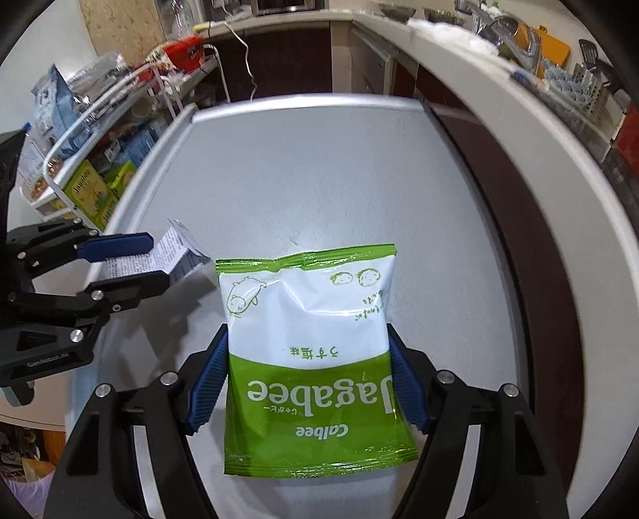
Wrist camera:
Query: need distance the surface at 328,431 to the surface at 257,212
Answer in inches. No need to be exact. Answer in JSON.
Result: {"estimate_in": 7}
Query: Work out how far the surface at 328,431 is from the camera's viewpoint. Answer in inches. No need to be exact. Answer in JSON.
Result: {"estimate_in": 3}
Query: Depth of the surface at 257,212 from the viewer (inches)? No need to be exact. Answer in JSON.
Result: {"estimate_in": 8}
